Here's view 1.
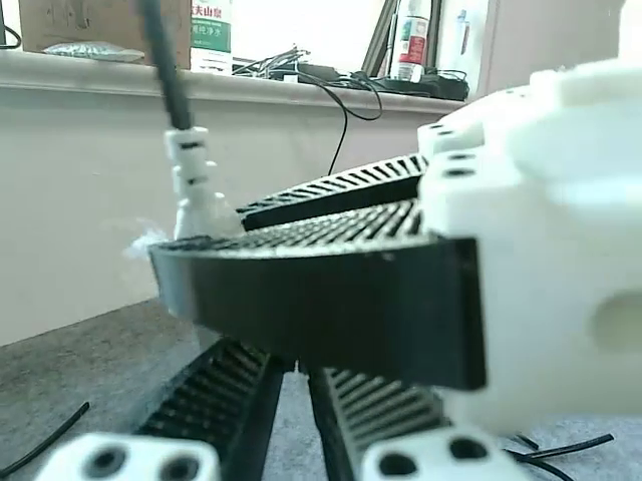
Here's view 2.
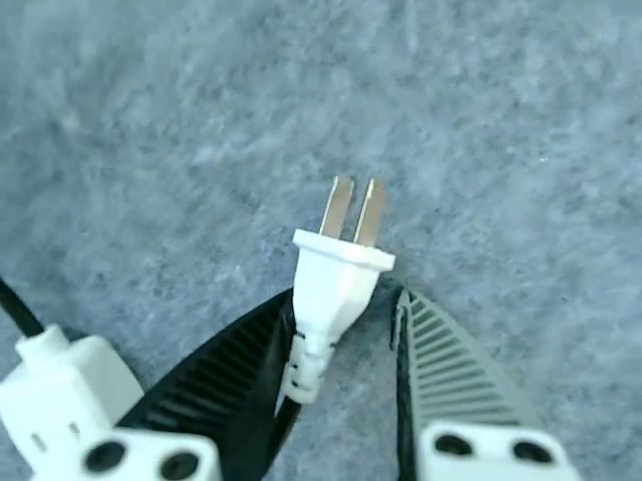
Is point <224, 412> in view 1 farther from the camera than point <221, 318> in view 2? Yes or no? no
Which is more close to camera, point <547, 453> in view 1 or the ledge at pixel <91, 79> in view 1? point <547, 453> in view 1
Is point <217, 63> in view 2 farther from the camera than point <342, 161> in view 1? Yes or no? no
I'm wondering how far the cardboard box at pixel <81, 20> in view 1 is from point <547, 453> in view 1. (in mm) ~510 mm
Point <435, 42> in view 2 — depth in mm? ~116 mm
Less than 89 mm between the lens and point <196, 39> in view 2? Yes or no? no
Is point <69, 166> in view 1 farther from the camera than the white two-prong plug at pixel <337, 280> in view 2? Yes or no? yes
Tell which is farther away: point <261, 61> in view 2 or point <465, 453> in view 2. point <261, 61> in view 2
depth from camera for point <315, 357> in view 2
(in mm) ~115 mm
